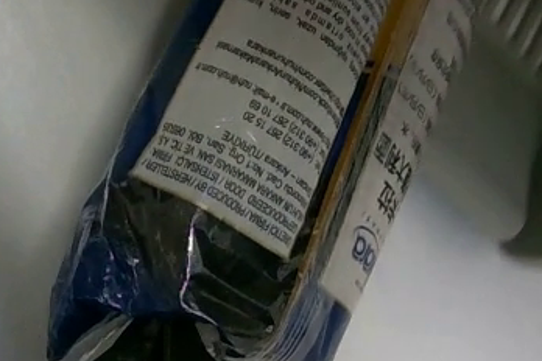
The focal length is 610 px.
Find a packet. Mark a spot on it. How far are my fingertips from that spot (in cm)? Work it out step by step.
Where the fingertips would meet: at (165, 310), depth: about 14.9 cm
Packet: at (240, 213), depth: about 12.9 cm
Forward = object depth - fingertip depth = 12.9 - 14.9 = -2.0 cm
Right of the fingertips: about 1.7 cm
Down from the fingertips: about -2.3 cm
Total distance = sqrt(forward^2 + right^2 + down^2) = sqrt((-2.0)^2 + 1.7^2 + (-2.3)^2) = 3.5 cm
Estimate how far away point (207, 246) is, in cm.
12.7
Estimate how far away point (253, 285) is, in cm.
12.9
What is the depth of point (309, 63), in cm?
13.7
